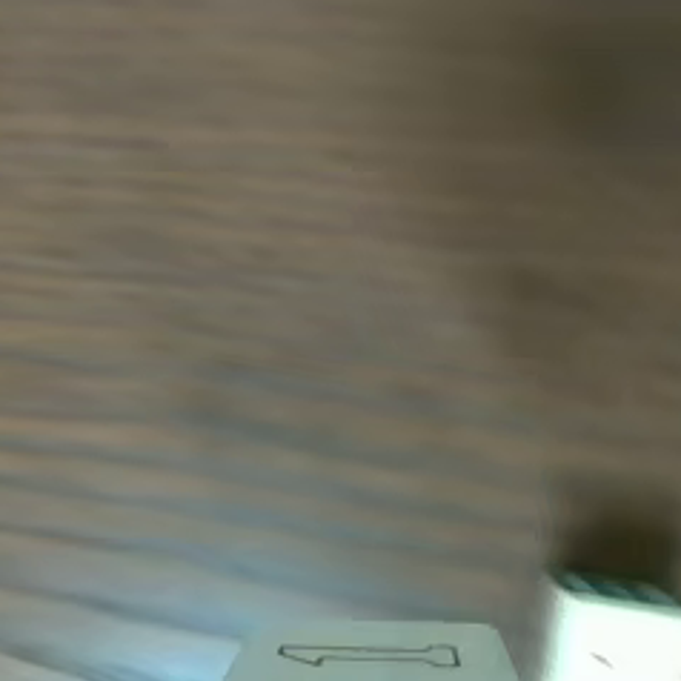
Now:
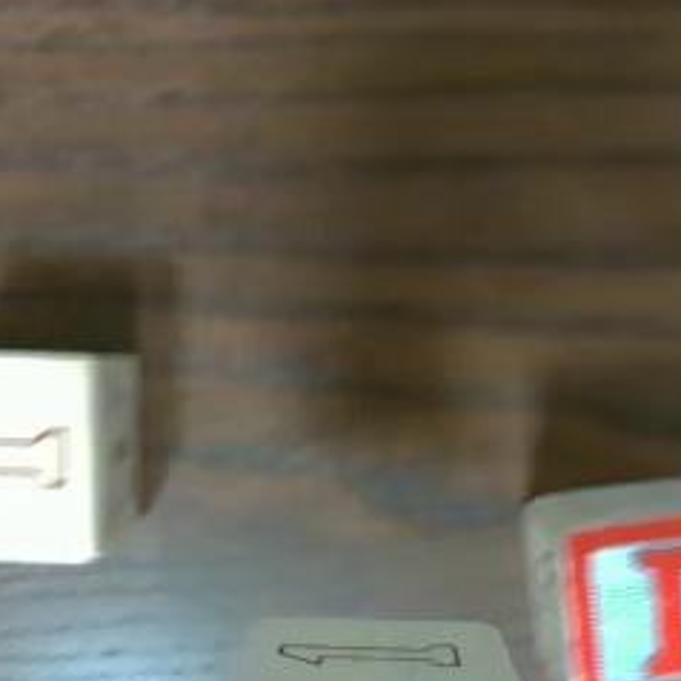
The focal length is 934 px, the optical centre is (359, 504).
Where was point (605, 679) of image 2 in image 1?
out of view
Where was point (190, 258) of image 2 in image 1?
out of view
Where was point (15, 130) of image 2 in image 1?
[609, 416]
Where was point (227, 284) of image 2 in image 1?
out of view
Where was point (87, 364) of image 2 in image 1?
out of view
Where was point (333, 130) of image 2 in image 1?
out of view
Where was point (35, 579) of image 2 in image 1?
out of view
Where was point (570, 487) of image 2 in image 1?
out of view
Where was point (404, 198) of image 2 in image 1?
out of view
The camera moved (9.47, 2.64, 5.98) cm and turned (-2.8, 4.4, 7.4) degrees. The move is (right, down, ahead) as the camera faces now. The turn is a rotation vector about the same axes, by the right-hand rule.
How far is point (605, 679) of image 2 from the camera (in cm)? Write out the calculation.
Match in image 1: out of view, so can't triangulate
Depth by eye: about 14.0 cm
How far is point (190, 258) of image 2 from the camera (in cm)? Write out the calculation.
Match in image 1: out of view, so can't triangulate
Depth by eye: about 15.9 cm
